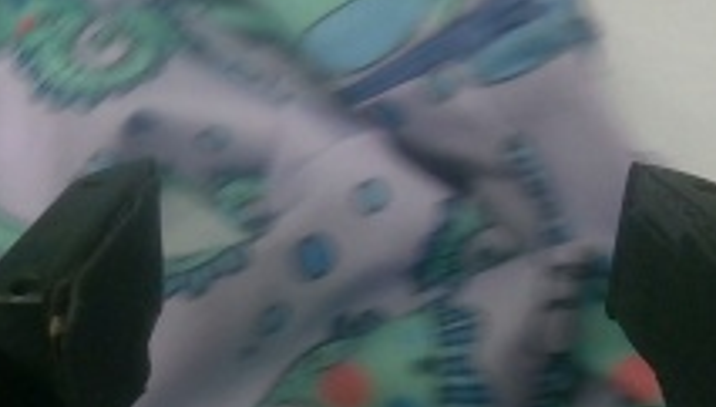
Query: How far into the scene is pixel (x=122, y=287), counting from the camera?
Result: That's 84 millimeters.
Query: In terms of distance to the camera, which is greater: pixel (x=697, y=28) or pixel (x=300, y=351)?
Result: Pixel (x=697, y=28) is the more distant one.
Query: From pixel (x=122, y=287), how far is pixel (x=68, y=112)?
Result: That's roughly 89 millimeters.
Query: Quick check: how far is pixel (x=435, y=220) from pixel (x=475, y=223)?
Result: My estimate is 11 millimeters.
